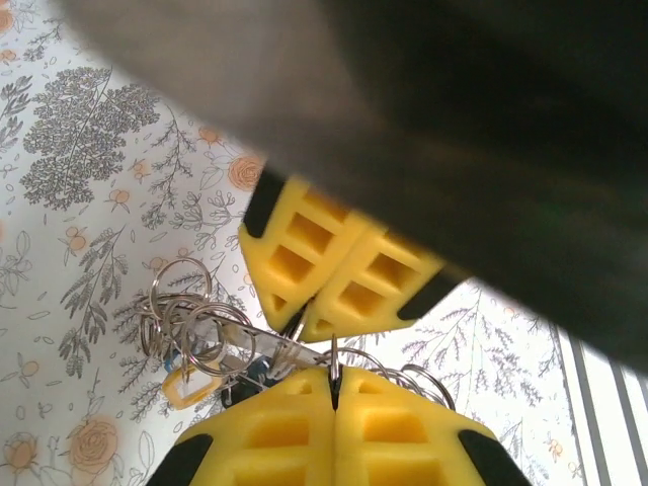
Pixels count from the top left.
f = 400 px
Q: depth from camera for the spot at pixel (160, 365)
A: About 25.9 cm
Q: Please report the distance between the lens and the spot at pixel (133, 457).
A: About 23.3 cm
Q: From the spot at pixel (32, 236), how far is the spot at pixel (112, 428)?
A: About 15.4 cm
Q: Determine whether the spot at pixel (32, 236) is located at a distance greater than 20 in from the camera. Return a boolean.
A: False
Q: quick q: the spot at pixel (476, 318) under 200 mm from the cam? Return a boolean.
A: False
